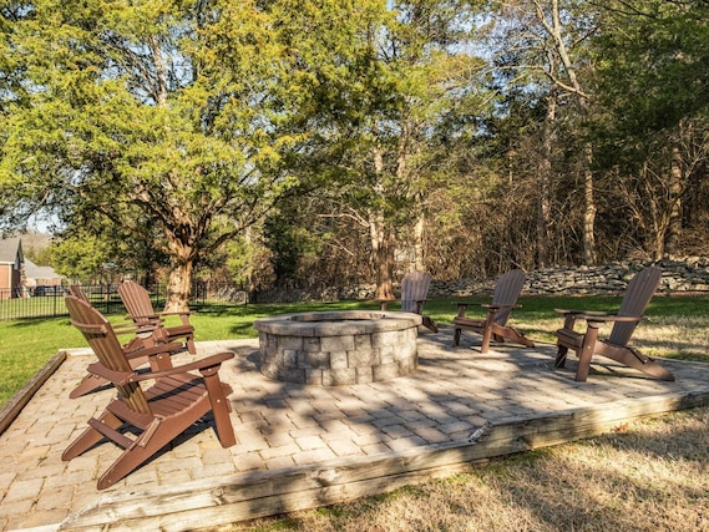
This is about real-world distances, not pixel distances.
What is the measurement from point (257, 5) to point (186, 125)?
21.2 feet

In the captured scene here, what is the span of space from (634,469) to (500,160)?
1709 centimetres

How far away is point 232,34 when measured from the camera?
38.1ft

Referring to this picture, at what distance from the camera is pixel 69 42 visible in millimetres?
11809

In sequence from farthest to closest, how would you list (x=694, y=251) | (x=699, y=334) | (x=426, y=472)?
(x=694, y=251) → (x=699, y=334) → (x=426, y=472)

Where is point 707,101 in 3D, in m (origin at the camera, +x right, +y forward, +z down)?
(6.28, 8.23, -2.93)

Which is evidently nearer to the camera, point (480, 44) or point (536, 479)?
point (536, 479)

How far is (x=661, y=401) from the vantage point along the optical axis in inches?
141

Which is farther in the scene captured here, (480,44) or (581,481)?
(480,44)

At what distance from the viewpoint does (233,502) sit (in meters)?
2.28

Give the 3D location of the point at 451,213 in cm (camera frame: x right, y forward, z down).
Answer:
(362, 1715, -195)

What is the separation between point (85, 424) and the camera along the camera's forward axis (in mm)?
3613

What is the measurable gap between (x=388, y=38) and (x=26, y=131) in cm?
1288

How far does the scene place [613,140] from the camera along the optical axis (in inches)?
381

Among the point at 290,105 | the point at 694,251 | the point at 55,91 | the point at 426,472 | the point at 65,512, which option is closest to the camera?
the point at 65,512

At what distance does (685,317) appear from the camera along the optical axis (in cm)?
876

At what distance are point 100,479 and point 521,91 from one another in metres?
20.5

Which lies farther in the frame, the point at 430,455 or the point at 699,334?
the point at 699,334

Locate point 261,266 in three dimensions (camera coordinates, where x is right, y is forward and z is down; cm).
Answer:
(-481, 2362, 0)

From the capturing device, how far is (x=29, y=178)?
33.7 ft

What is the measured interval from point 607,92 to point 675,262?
657 centimetres

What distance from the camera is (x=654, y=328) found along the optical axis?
762 centimetres

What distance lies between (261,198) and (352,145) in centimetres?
306
